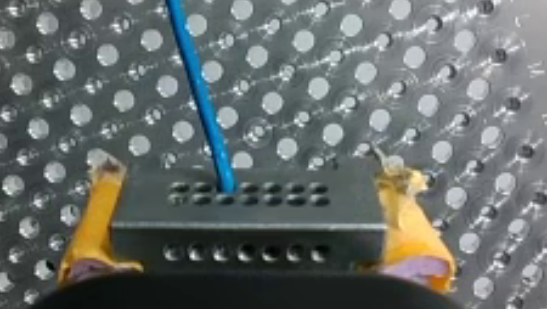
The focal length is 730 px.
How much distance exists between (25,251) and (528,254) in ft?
0.73

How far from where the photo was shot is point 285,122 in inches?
12.87

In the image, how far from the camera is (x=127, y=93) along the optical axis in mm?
315

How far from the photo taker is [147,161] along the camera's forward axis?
0.32 m

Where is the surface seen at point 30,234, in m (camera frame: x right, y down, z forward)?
(-0.109, 0.036, 0.324)

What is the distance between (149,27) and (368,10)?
94 millimetres

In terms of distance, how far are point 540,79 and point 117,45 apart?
18.0cm

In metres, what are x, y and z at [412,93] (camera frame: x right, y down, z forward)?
(0.060, -0.026, 0.320)

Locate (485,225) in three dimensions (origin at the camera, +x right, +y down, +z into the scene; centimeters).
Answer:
(9.3, 3.1, 32.7)

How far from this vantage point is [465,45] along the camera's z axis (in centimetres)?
31.5

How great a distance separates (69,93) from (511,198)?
0.20 m

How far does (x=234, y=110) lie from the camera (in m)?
0.33

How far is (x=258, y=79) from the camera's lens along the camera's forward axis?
325 millimetres

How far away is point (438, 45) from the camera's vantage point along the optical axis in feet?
1.04

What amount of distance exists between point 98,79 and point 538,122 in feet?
0.62

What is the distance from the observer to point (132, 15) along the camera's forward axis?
12.21 inches

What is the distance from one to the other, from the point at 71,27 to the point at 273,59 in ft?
0.29

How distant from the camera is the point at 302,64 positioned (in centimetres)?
32.2
